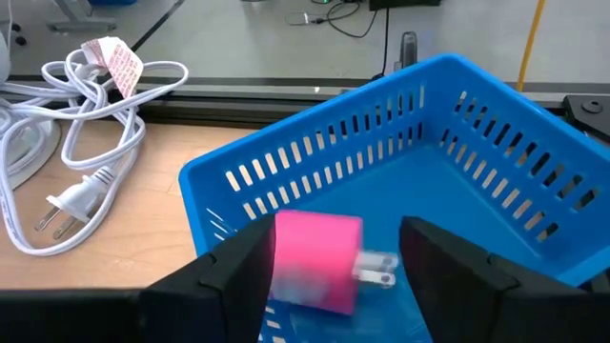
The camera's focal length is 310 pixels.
Estimate the distance between the camera and the blue slotted plastic bin at (496, 191). 16.6 centimeters
Estimate the distance between the camera and the small pink blocky plug adapter at (317, 261). 12.2 centimeters
Estimate the distance between the camera and pixel (283, 49). 158.1 centimeters
Estimate the distance between the camera and pixel (576, 278). 9.4 centimeters
Estimate the distance between the camera and pixel (314, 117). 15.3 centimeters
Estimate the distance between the camera and pixel (464, 40). 123.4 centimeters
